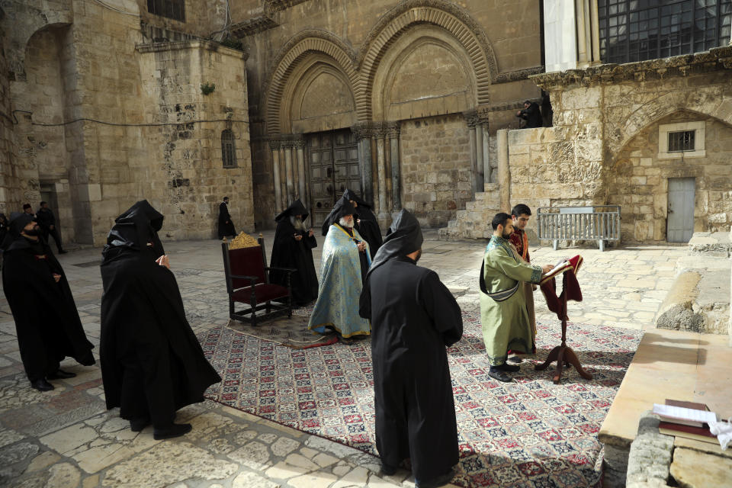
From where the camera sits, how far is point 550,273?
405 centimetres

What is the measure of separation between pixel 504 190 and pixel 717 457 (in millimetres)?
9943

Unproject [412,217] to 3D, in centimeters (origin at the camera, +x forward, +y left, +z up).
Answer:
(311, -28, 16)

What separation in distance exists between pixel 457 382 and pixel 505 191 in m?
8.38

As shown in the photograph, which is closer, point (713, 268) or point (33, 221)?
point (33, 221)

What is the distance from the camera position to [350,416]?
3.71m

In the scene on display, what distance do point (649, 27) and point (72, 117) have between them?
49.2ft

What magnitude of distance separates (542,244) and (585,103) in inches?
121

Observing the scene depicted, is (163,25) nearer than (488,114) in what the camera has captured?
No

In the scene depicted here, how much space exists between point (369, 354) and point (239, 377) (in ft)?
4.17

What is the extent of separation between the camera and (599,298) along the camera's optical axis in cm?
660

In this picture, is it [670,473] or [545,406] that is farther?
[545,406]

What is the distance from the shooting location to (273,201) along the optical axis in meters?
18.0

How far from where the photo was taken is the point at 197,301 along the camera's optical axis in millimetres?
7543

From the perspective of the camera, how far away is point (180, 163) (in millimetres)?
15734

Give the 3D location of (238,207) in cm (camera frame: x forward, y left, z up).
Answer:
(1659, 420, 119)

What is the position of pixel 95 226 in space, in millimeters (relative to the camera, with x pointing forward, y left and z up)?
(14875, 7976, 506)

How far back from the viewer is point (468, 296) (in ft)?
23.3

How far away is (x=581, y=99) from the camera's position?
10352mm

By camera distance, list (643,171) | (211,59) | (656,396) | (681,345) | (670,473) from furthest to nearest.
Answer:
(211,59)
(643,171)
(681,345)
(656,396)
(670,473)

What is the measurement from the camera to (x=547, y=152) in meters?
10.9

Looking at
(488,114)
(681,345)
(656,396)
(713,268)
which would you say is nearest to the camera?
(656,396)

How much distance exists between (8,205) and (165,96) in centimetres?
603
